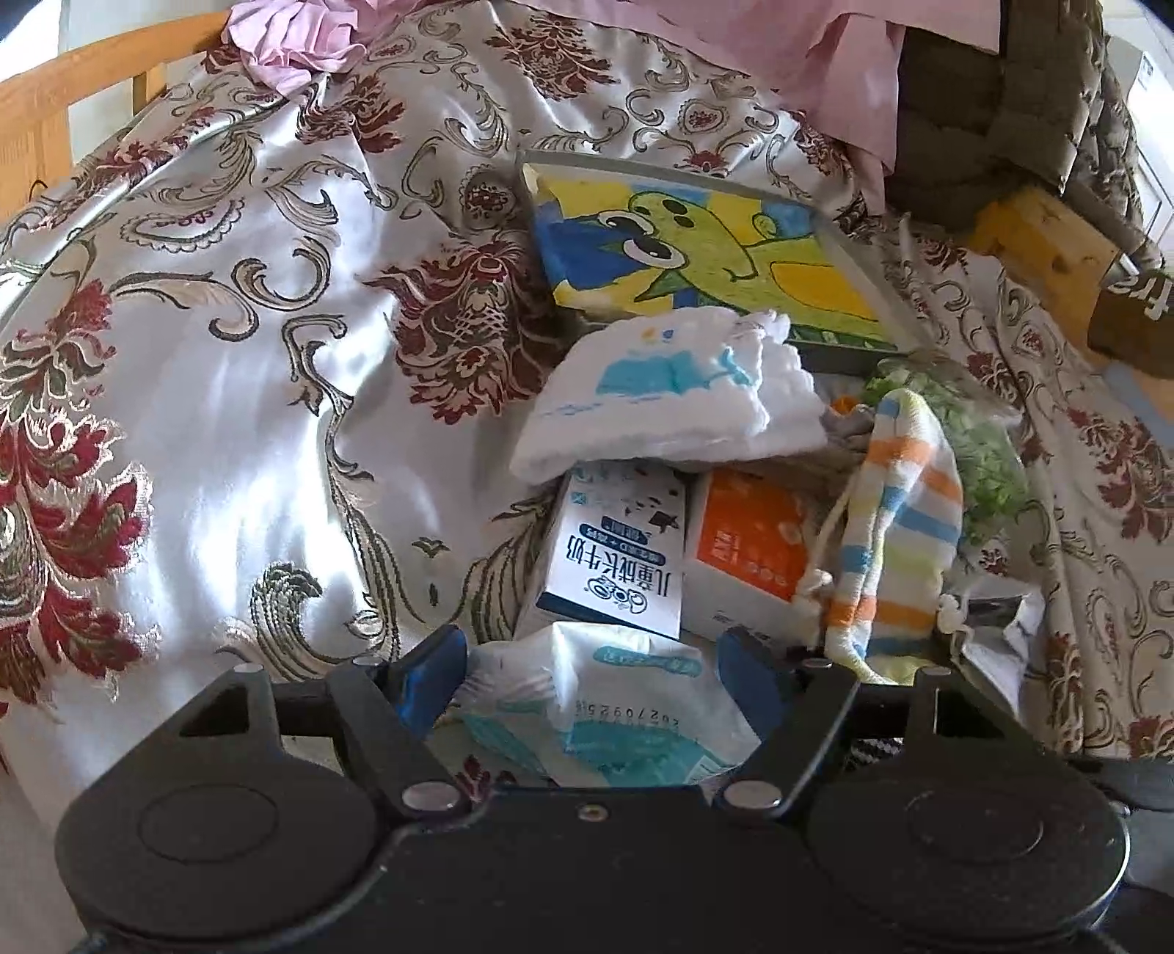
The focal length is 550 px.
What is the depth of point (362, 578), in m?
0.184
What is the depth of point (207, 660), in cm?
13.3
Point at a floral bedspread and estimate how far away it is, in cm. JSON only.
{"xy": [243, 352], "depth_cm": 17.7}
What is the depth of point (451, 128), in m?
0.392
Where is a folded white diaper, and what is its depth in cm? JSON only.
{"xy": [660, 396], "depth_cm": 20.4}
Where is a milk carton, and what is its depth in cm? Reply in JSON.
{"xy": [616, 557], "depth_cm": 20.3}
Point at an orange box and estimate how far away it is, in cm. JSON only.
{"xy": [748, 551], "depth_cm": 21.3}
